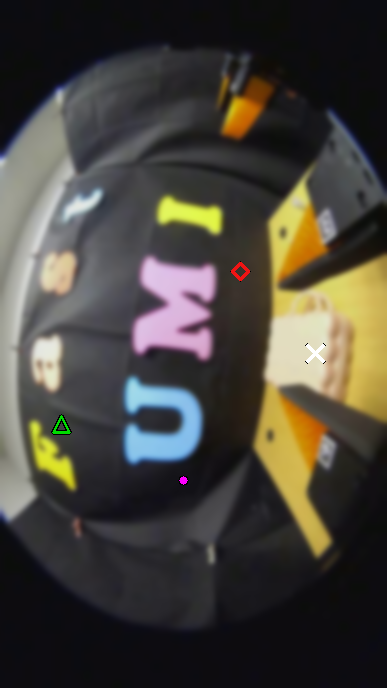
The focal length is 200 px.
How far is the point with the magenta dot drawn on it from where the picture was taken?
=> Looks like 64.5cm.
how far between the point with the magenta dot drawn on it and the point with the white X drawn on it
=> I get 69.0cm.
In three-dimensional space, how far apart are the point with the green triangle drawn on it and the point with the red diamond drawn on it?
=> Just about 103.2cm.
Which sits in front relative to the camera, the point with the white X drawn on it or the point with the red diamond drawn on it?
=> That would be the point with the white X drawn on it.
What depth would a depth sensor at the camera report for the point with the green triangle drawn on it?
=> Estimated at 58.7cm.
